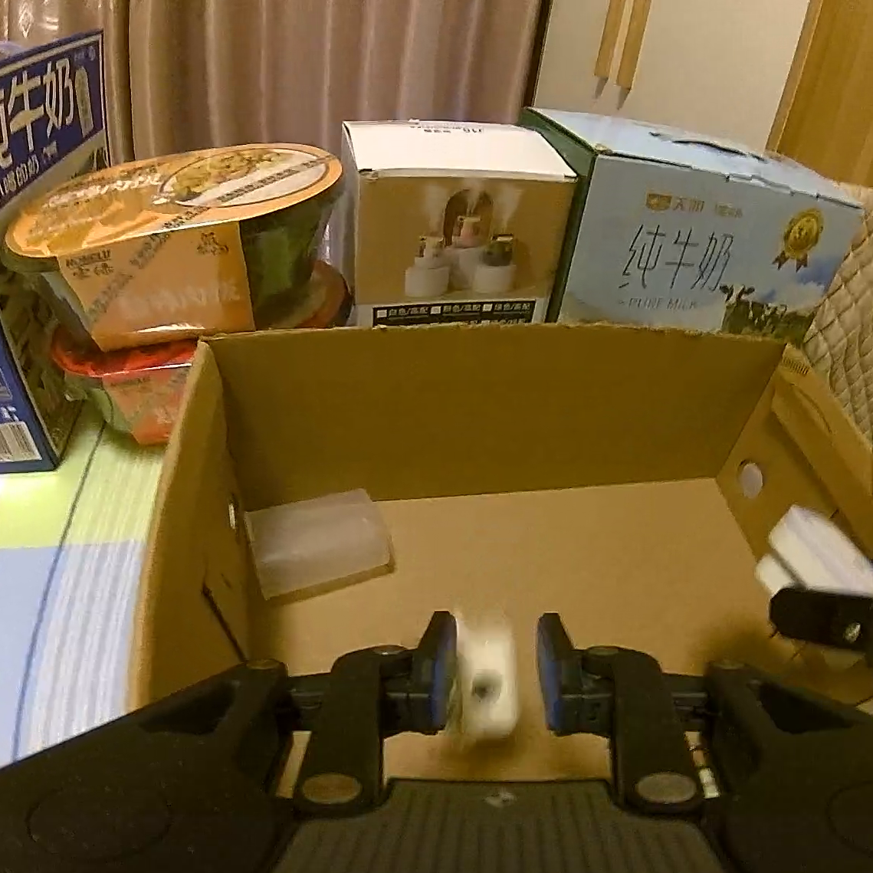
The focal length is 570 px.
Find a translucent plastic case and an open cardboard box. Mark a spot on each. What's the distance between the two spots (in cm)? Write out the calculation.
Translucent plastic case: pixel (318, 549), depth ≈ 29.0 cm
Open cardboard box: pixel (498, 407), depth ≈ 30.2 cm
Gap in the image plane ≈ 12.1 cm
Depth gap = 30.2 - 29.0 = 1.2 cm
Total distance = √(gap in the image plane² + depth gap²) = √(12.1² + 1.2²) = 12.2 cm
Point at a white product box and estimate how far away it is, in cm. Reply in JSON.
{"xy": [460, 223], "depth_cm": 30.5}
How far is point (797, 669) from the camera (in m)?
0.295
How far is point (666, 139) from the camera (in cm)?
34.6
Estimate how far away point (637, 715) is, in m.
0.079
